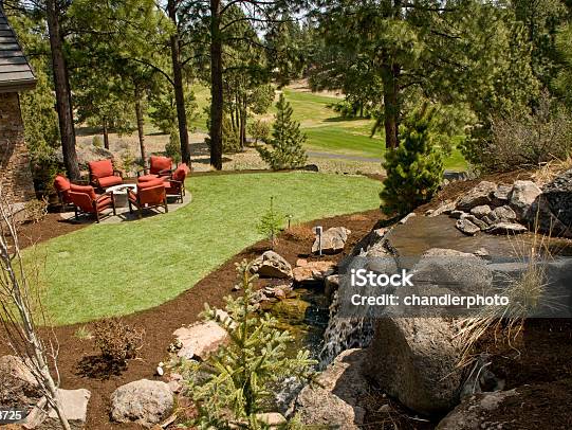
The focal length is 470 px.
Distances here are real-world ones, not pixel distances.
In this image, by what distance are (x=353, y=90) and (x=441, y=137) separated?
316cm

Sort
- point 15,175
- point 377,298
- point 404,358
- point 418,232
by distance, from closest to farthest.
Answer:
1. point 404,358
2. point 377,298
3. point 418,232
4. point 15,175

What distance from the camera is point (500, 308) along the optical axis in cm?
458

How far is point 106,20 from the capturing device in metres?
16.2

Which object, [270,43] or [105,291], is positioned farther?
[270,43]

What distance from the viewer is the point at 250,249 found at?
10553 mm

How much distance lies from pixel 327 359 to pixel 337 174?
1103 cm

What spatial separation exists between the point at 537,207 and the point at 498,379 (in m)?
3.57

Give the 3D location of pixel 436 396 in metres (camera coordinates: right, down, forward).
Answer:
(1.35, 1.63, 4.27)

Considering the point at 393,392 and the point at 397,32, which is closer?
the point at 393,392

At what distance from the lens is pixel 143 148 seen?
30.8 m

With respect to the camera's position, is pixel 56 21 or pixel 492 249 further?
pixel 56 21

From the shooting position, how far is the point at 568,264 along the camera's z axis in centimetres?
461

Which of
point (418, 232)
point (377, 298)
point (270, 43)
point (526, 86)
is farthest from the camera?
point (526, 86)

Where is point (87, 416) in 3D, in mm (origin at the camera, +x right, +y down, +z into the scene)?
(-2391, 2422, 5682)

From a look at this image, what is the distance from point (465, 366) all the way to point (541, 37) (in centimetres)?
2972

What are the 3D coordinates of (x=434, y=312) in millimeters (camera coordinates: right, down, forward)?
(1415, 935, 4561)

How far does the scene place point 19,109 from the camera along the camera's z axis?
12965mm

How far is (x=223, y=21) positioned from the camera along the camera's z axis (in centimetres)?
1969

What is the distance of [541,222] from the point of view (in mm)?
6666

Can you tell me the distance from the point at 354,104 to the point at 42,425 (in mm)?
13343

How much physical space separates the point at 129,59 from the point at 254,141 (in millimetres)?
30928

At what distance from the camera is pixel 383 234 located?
8.51 meters
